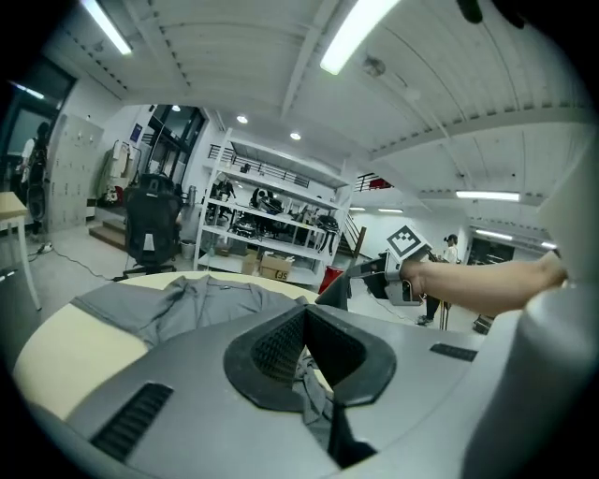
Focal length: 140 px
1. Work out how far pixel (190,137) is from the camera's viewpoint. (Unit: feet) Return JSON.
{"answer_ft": 14.7}
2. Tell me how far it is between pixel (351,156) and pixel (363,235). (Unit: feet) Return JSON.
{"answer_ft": 11.2}
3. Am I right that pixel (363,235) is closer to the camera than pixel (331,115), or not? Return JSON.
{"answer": false}
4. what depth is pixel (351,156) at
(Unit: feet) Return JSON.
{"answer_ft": 8.2}
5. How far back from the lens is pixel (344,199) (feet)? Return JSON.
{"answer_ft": 7.4}
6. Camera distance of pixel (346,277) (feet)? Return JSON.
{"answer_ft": 1.1}
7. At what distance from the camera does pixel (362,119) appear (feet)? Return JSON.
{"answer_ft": 5.7}
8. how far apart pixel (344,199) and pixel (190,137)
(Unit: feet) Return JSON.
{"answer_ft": 23.7}
